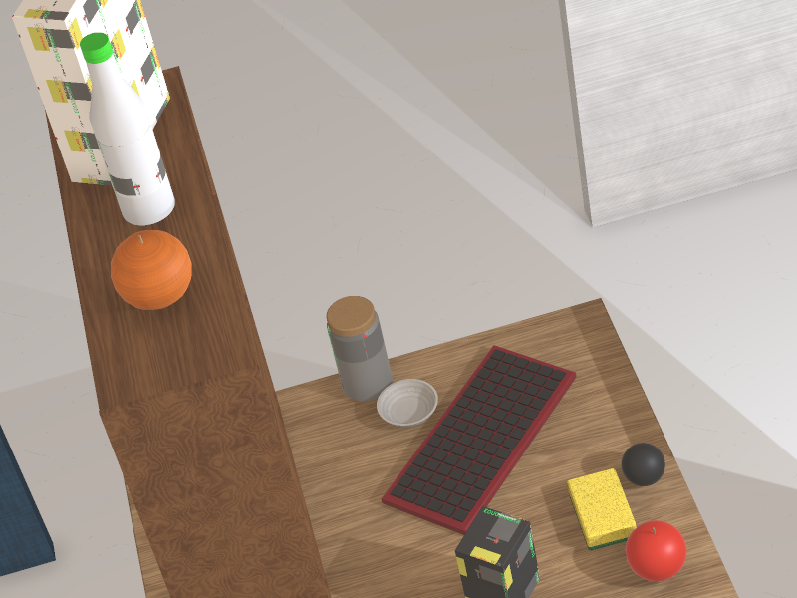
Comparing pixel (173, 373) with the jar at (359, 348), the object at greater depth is the jar at (359, 348).
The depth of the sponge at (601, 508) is 2.59 m.
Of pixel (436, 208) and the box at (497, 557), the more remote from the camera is pixel (436, 208).
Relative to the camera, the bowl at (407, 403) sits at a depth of 2.80 m.
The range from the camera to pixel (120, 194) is 2.19 m.
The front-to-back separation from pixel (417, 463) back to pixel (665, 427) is 0.84 m.
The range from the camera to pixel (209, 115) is 4.35 m.
